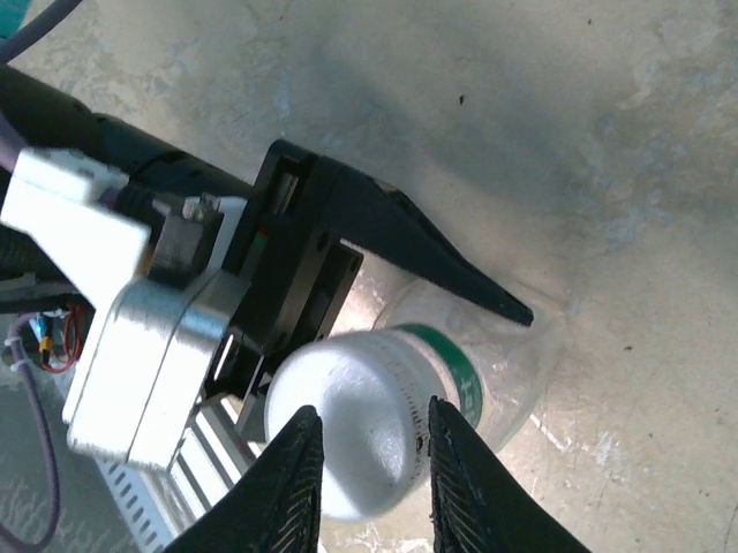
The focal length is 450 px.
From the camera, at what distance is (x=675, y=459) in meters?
0.20

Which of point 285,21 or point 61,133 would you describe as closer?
point 61,133

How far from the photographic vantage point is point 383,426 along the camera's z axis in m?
0.09

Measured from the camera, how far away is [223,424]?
0.33 metres

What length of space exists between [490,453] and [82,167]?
9.9cm

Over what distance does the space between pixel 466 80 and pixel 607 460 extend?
0.21m

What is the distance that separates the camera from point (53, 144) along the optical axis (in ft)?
0.46

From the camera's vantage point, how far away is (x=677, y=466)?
20.4 centimetres

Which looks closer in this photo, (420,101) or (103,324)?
(103,324)

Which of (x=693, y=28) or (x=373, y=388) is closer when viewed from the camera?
(x=373, y=388)

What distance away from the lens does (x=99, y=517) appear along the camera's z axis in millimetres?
381

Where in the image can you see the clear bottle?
(507, 369)

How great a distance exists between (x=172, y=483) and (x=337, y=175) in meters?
0.31

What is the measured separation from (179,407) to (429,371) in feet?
0.18

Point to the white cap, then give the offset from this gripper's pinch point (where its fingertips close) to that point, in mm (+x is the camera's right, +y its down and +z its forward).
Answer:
(345, 444), offset (-6, 3, -2)

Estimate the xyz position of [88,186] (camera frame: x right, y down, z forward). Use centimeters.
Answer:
(-5.8, -1.8, 9.3)

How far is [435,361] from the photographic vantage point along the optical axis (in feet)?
0.35

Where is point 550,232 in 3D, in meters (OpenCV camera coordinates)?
(0.093, -0.021, 0.231)

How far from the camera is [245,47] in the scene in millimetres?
322
